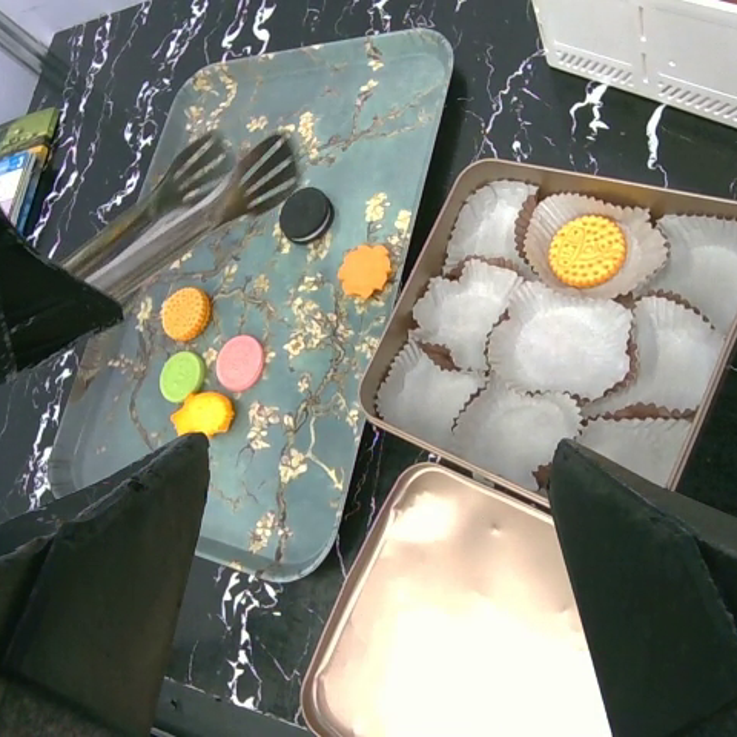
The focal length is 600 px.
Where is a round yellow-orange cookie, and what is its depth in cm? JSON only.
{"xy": [585, 254], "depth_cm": 37.8}
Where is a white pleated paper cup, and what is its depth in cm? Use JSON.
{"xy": [512, 430], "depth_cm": 35.5}
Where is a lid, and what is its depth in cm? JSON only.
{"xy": [453, 636], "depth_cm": 36.1}
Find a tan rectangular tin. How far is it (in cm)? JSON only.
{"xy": [657, 200], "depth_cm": 33.9}
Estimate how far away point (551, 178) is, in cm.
36.9
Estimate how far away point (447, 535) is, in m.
0.380
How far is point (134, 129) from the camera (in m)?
0.656
